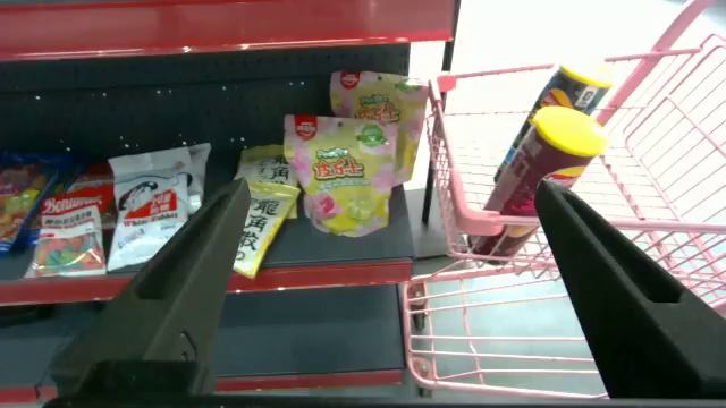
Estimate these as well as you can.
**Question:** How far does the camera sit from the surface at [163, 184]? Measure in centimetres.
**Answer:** 67.9

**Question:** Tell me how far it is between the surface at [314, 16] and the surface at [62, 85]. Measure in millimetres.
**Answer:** 624

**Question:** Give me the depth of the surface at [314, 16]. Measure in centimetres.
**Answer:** 30.2

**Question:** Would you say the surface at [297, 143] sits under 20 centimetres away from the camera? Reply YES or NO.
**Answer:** NO

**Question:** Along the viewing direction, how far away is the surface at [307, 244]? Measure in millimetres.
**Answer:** 647

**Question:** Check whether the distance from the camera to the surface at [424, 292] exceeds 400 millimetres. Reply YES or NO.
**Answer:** YES

